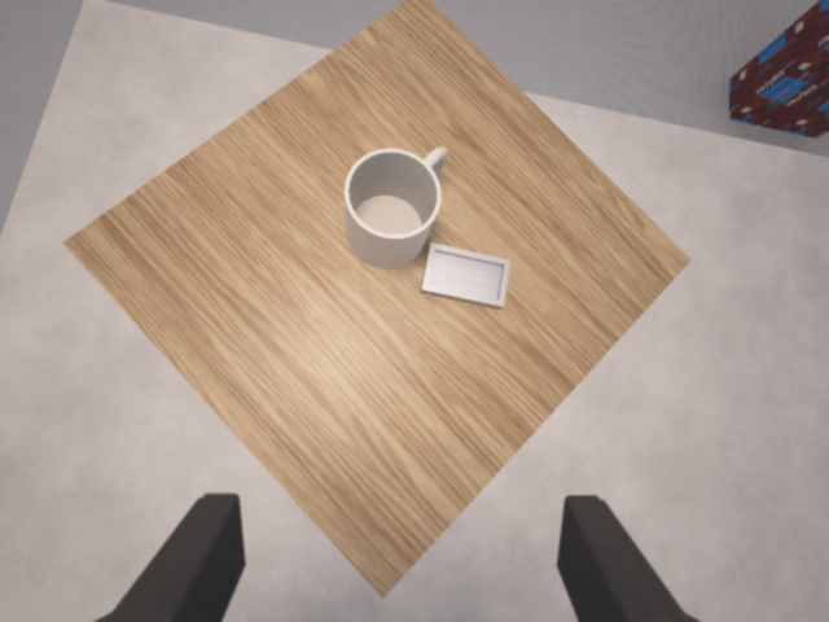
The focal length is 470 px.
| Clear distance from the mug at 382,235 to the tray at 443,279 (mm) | 5 |
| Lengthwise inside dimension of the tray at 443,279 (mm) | 66 |
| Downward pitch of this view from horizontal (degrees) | 76 |
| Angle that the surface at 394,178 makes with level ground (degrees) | 90 |
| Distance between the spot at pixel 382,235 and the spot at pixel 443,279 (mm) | 98 |
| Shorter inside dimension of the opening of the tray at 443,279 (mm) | 35 |
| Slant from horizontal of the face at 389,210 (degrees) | 0 |
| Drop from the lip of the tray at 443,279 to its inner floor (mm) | 8 |
